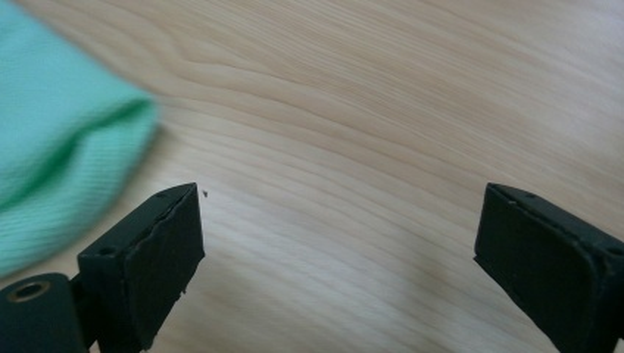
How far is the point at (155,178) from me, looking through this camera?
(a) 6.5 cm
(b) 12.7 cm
(b)
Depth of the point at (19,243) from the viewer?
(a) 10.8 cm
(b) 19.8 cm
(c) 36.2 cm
(a)
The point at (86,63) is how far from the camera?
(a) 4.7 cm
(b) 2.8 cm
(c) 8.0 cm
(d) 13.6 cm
(d)
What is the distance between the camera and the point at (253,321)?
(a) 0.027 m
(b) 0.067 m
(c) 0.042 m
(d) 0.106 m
(d)
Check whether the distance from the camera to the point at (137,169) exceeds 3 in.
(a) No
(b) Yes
(b)
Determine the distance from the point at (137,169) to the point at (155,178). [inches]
0.3 in
